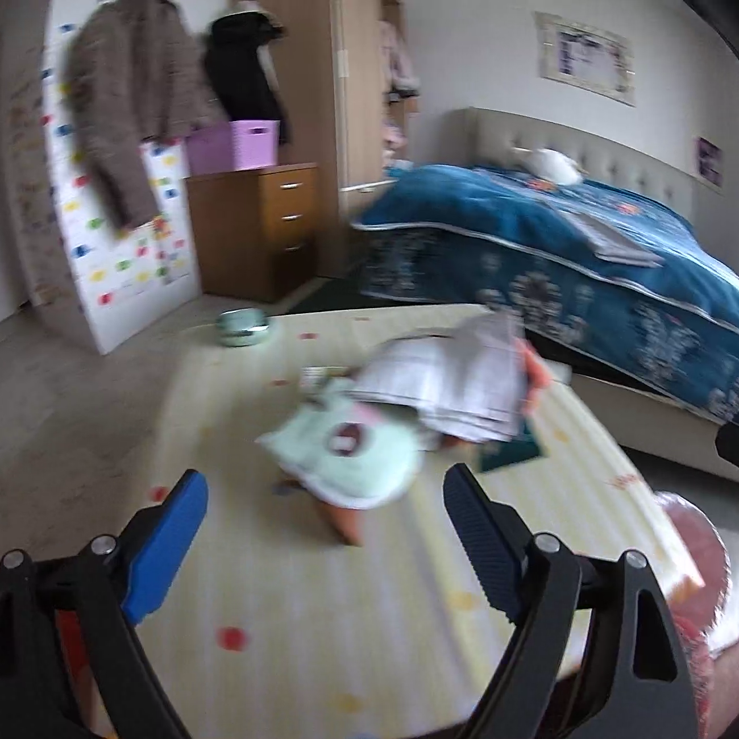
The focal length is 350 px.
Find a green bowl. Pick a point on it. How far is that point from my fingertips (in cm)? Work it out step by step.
Where the fingertips would meet: pixel (324, 475), depth: about 13.1 cm
Green bowl: pixel (244, 327), depth: about 40.6 cm
Forward = object depth - fingertip depth = 40.6 - 13.1 = 27.5 cm
Right of the fingertips: about -9.5 cm
Down from the fingertips: about -10.1 cm
Total distance = sqrt(forward^2 + right^2 + down^2) = sqrt(27.5^2 + (-9.5)^2 + (-10.1)^2) = 30.8 cm
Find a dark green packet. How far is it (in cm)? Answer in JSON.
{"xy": [514, 452], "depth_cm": 23.8}
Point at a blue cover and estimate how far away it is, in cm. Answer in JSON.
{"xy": [582, 268], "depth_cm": 43.8}
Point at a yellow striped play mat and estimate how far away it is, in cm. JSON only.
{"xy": [326, 597], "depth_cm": 18.0}
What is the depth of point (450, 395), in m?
0.238
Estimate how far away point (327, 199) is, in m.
1.473
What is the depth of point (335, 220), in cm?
152.1
